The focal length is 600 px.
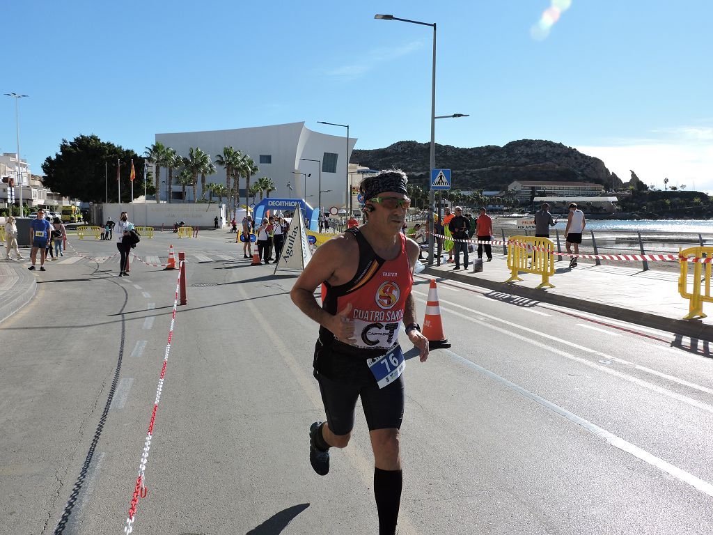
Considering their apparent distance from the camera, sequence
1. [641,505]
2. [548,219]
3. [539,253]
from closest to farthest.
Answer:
[641,505], [539,253], [548,219]

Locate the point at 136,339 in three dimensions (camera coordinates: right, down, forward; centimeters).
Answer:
(-313, 102, 859)

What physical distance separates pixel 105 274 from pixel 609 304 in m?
14.6

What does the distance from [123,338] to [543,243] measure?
1007cm

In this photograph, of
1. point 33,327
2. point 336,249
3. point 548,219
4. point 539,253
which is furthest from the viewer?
point 548,219

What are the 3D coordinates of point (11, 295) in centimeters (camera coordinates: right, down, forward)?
(-705, 56, 1235)

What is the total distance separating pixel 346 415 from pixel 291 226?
579 inches

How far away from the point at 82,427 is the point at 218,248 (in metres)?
30.2

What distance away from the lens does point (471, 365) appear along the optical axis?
7.04 m

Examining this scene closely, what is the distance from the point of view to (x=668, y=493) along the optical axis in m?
3.70

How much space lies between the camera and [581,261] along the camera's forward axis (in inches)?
918

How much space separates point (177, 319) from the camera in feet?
33.9

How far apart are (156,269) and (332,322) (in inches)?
736

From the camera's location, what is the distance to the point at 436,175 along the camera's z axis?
69.8ft

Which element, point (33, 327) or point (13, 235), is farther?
point (13, 235)

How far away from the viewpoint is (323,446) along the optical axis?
12.0 ft

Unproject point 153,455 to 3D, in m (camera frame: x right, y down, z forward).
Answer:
(-1.44, 1.33, 4.29)

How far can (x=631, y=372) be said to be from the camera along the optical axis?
22.2 feet

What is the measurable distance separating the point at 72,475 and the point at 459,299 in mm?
10044

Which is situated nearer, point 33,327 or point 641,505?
point 641,505

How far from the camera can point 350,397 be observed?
125 inches

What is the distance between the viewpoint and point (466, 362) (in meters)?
7.18

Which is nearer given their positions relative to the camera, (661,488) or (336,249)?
(336,249)
